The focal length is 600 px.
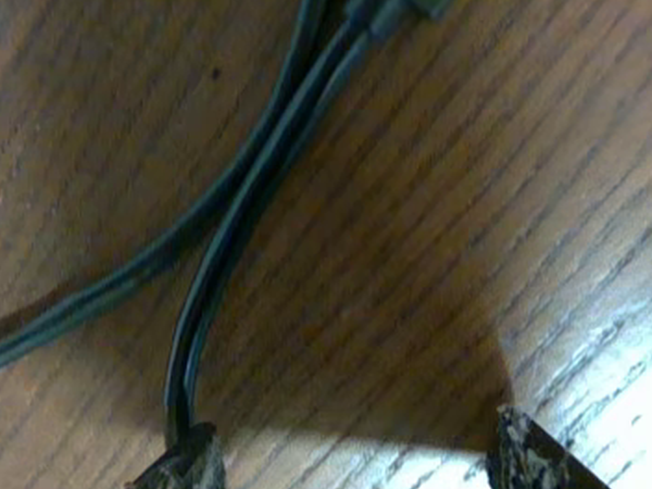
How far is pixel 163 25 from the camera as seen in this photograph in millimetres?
88

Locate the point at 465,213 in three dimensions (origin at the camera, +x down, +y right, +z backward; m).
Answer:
(-0.004, 0.020, -0.087)

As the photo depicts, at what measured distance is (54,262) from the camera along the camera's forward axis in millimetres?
101

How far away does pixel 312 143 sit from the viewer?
0.089 m

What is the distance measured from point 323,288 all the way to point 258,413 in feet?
0.083

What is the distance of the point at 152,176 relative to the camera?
0.094 meters

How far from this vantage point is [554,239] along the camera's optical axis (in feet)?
0.283

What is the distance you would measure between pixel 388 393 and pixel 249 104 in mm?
50

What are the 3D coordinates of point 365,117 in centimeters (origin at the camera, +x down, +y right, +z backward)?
(-1.8, 0.6, -8.7)

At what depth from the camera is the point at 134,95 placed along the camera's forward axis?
0.092 metres

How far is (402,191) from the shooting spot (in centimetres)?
8.8

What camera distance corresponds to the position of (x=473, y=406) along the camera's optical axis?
0.309 ft

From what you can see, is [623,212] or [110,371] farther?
[110,371]

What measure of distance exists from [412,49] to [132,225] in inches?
1.99

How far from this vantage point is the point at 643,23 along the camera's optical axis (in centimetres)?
7.8

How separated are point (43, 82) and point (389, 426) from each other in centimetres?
7.7

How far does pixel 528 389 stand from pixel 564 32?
0.172 feet

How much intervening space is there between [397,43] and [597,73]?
2.7 centimetres

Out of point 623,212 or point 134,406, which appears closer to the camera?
point 623,212

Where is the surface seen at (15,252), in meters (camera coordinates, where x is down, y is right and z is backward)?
(0.001, -0.052, -0.101)
